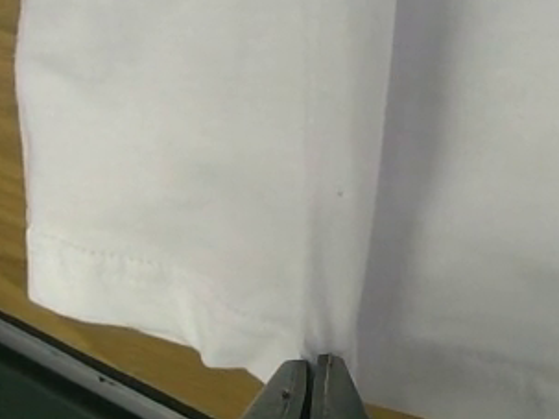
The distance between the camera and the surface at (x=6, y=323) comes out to 24.9 cm.
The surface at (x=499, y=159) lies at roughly 14.5 cm from the camera.
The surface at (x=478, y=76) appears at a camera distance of 14.4 cm.
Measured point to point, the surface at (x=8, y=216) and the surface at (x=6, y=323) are 4.0 cm apart.
